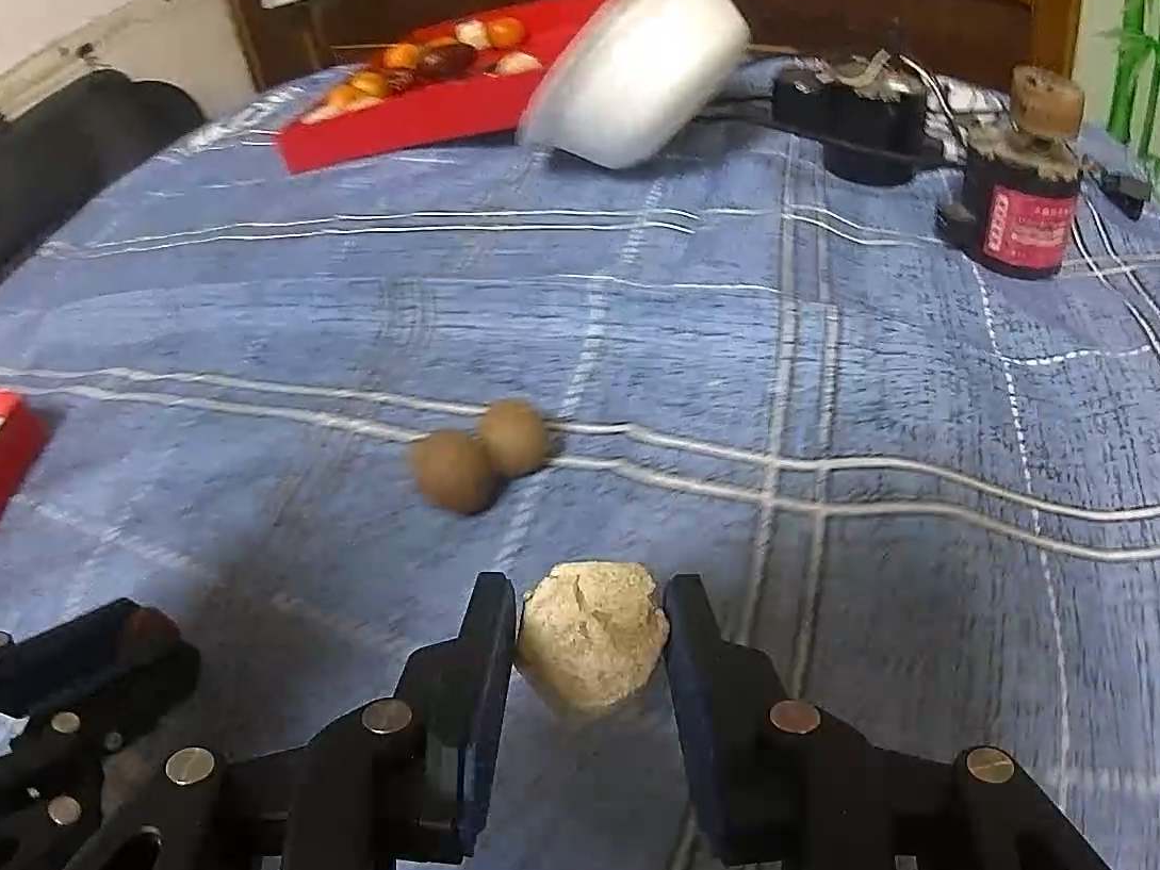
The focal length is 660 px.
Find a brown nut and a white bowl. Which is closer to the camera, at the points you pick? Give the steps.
Brown nut: pixel (447, 462), depth ≈ 18.3 cm
White bowl: pixel (667, 39), depth ≈ 25.2 cm
Compare the depths: 18.3 < 25.2
Closer to the camera: brown nut
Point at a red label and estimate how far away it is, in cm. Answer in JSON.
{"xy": [1028, 227], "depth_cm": 22.2}
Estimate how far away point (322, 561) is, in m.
0.188
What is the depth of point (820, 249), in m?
0.259
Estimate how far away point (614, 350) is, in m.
0.234
